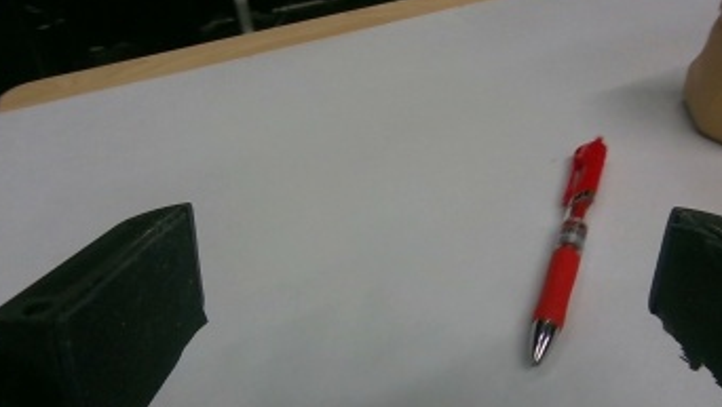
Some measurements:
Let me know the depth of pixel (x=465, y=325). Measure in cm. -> 18 centimetres or so.
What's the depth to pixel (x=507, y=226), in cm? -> Maybe 22 centimetres.
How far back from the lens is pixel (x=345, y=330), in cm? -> 18 centimetres from the camera.
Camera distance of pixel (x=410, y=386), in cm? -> Estimated at 16 centimetres.
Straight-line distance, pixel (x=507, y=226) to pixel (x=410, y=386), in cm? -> Straight line: 9 centimetres.
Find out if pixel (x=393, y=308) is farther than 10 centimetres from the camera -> yes
